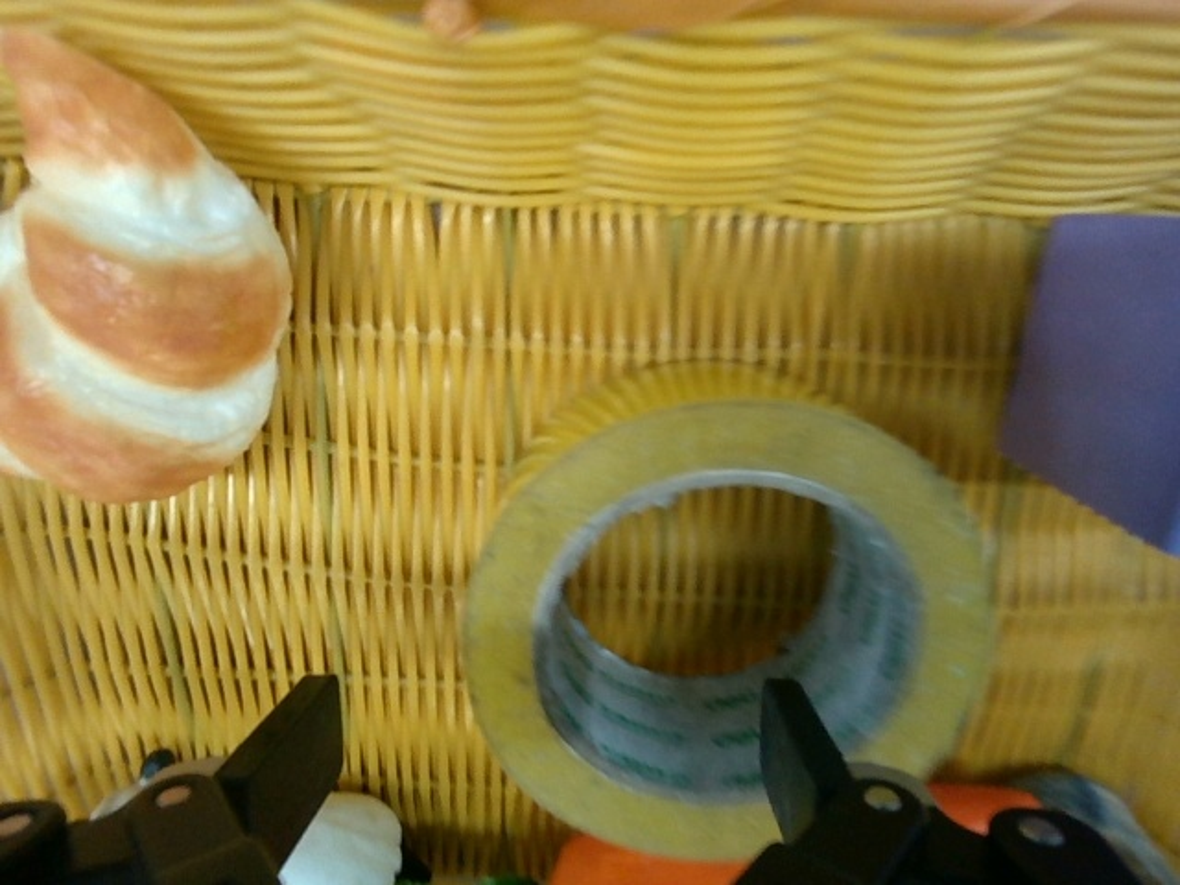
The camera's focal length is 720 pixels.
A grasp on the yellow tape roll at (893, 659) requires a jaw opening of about 11.1 cm.
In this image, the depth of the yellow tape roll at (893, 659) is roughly 16.1 cm.
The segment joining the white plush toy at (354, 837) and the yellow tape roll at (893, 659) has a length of 15.4 cm.
